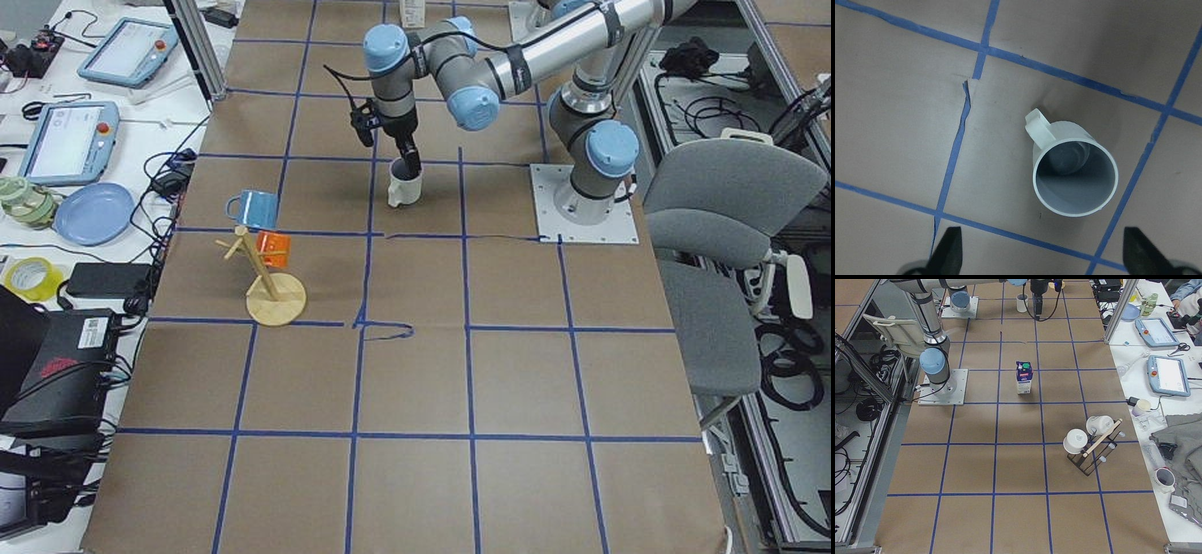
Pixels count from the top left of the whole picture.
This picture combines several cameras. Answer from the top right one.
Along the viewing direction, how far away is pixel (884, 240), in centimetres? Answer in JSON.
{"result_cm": 39.7}
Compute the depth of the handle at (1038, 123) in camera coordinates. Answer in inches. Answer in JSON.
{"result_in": 10.4}
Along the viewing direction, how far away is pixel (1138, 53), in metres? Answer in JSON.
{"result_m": 0.319}
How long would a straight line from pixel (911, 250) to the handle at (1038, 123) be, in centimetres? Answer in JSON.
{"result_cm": 29.1}
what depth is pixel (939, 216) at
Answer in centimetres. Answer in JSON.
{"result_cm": 38.4}
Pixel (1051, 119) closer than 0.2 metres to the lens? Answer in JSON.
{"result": false}
